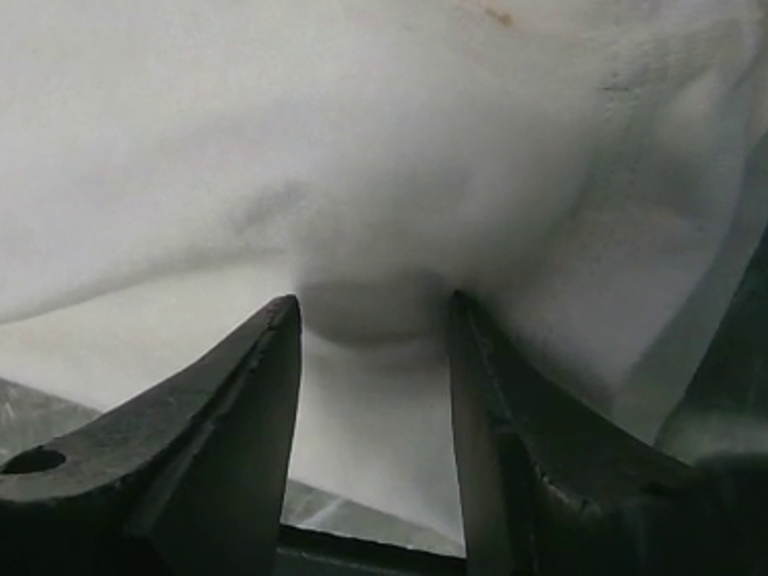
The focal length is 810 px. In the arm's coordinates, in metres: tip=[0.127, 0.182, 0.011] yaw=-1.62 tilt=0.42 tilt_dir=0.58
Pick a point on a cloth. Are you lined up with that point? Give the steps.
Cloth: pixel (137, 35)
Going straight down, the gripper lands at: (375, 317)
Offset right in the picture ~ -0.042 m
Offset up in the picture ~ 0.050 m
Picture right, in the arm's axes = (cos(yaw), sin(yaw)) = (cos(-1.62), sin(-1.62)) = (-0.049, -0.999)
Picture up, in the arm's axes = (-sin(yaw), cos(yaw)) = (0.999, -0.049)
Move = offset right * picture right + offset up * picture up = -0.042 * (-0.049, -0.999) + 0.050 * (0.999, -0.049) = (0.052, 0.040) m
New position = tip + move = (0.127, 0.182) + (0.052, 0.040) = (0.179, 0.222) m
Length of the move = sqrt(0.052**2 + 0.040**2) = 0.066 m
Lined up (within 0.02 m)? 0.066 >= 0.02, so no
